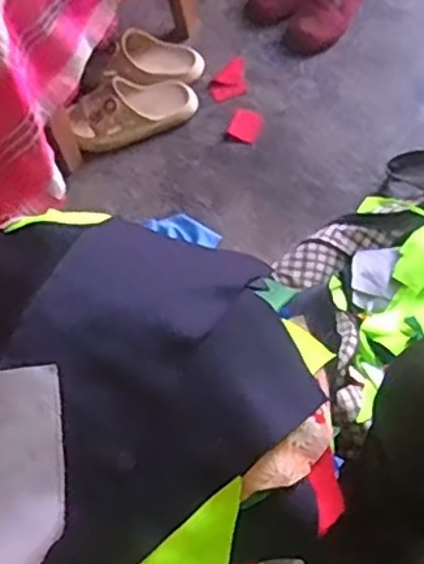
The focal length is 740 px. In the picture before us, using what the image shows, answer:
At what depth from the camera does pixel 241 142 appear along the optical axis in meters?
1.251

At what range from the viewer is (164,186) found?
121.8 cm

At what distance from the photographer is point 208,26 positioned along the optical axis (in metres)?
1.401

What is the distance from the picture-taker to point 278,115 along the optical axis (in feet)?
4.140

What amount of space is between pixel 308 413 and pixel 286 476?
57 mm

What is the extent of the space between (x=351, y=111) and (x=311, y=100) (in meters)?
0.070

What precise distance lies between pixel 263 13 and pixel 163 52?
22.4 centimetres

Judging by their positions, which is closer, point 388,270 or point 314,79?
point 388,270

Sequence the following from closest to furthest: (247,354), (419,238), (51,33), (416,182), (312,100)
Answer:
1. (247,354)
2. (51,33)
3. (419,238)
4. (416,182)
5. (312,100)

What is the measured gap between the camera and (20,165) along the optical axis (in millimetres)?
942

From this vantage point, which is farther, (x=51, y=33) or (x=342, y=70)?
(x=342, y=70)

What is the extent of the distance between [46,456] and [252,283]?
203 mm

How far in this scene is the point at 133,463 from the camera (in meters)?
0.501

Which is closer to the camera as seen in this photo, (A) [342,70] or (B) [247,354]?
(B) [247,354]

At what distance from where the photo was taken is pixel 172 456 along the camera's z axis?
50.2 cm

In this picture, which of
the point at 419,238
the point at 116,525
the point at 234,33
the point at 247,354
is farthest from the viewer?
the point at 234,33

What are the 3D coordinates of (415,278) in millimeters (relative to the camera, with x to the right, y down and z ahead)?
(285, -6, 1018)

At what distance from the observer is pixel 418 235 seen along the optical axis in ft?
3.364

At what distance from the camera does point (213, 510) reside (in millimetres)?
497

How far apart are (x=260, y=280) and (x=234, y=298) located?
0.038 metres

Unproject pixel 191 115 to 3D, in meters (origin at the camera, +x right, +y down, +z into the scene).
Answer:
(-0.030, -0.274, 1.288)

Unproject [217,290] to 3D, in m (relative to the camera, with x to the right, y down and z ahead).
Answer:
(0.005, 0.007, 0.563)

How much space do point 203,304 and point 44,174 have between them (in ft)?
1.526
